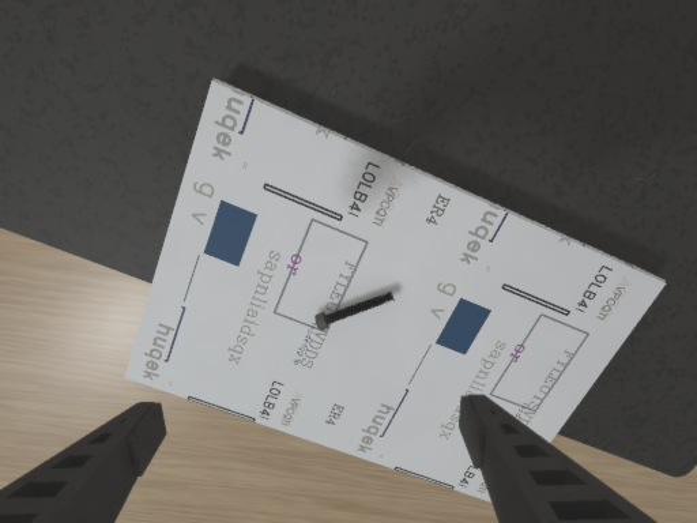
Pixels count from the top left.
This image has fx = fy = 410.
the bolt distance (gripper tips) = 7.8 centimetres.
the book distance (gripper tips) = 8.6 centimetres.
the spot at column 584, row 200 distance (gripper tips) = 15.6 centimetres.
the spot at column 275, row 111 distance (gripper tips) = 11.4 centimetres.
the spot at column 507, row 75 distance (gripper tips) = 15.2 centimetres.
